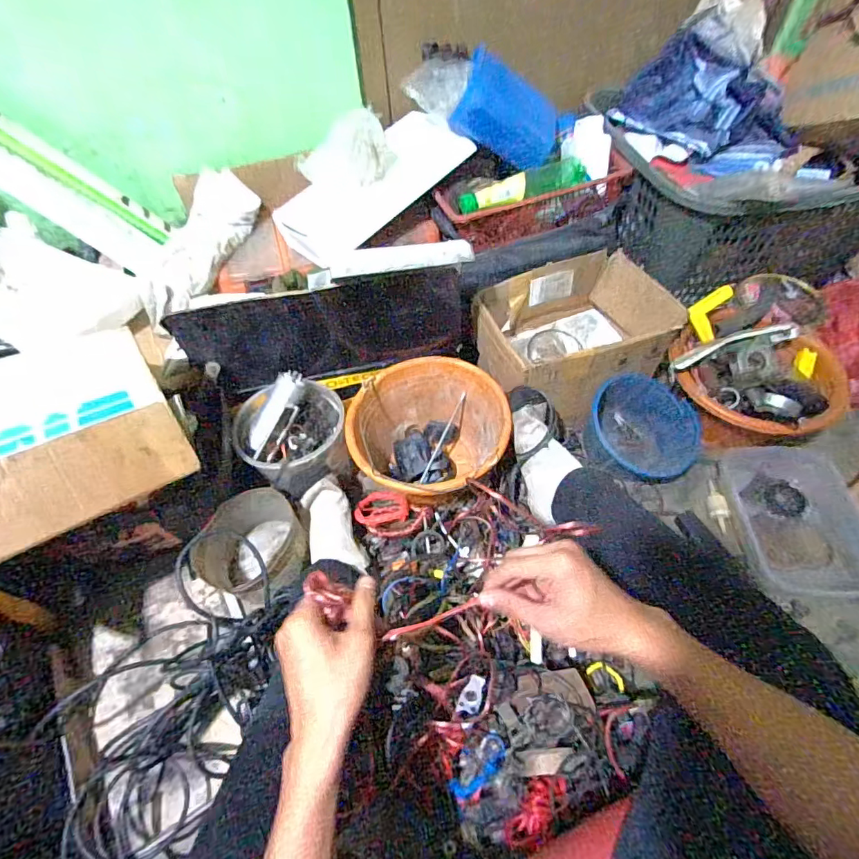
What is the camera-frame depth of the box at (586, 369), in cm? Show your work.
Edge pixels: (502, 389), (657, 281)
Real size across the line of sight ≈ 34.5 cm
Apparent size = √((657 - 502)² + (389 - 281)²) = 189 px
Focal length ≈ 480 px
Distance from the camera = focal length · real size / apparent size = 480 · 34.5 / 189 = 87.6 cm
